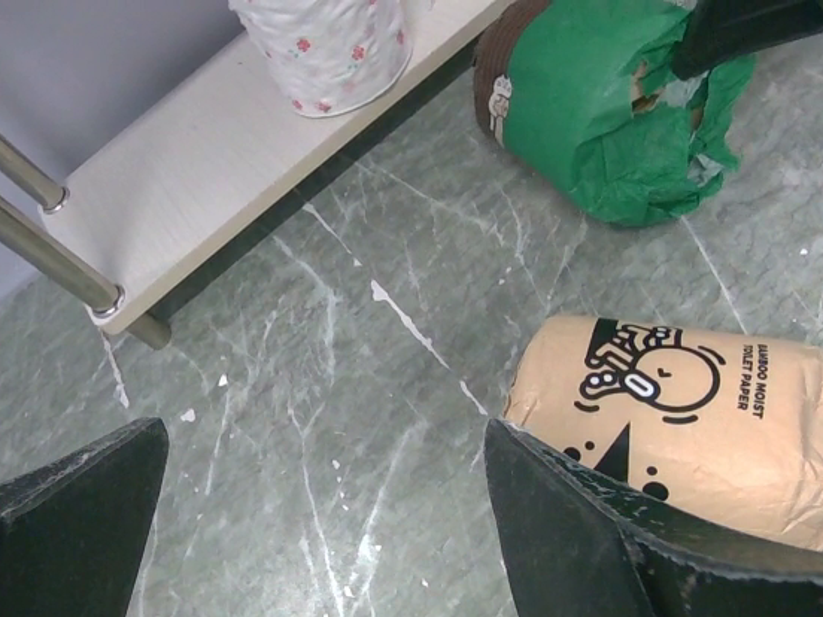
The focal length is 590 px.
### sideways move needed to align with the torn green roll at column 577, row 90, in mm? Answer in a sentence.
The left/right displacement of the torn green roll at column 577, row 90 relative to the tool tip is 129 millimeters right.

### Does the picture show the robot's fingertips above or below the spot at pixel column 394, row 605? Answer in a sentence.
In the picture, the robot's fingertips are above the spot at pixel column 394, row 605.

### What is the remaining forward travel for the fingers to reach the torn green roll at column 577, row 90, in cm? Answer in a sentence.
Moving straight along its axis, the tool tip reaches the level of the torn green roll at column 577, row 90 after 25 centimeters.

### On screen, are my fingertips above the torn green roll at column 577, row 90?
No.

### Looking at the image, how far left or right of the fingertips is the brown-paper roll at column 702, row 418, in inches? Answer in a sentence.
To line the gripper up with the brown-paper roll at column 702, row 418, it needs to move 6 inches right.

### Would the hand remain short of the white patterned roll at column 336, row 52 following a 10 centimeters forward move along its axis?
yes

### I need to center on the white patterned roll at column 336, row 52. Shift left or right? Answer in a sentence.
From the hand's current position, the white patterned roll at column 336, row 52 is to the left.

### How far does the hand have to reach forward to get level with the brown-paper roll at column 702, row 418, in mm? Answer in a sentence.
Along the gripper's pointing direction, the brown-paper roll at column 702, row 418 lies ahead of the fingertips by 57 millimeters.

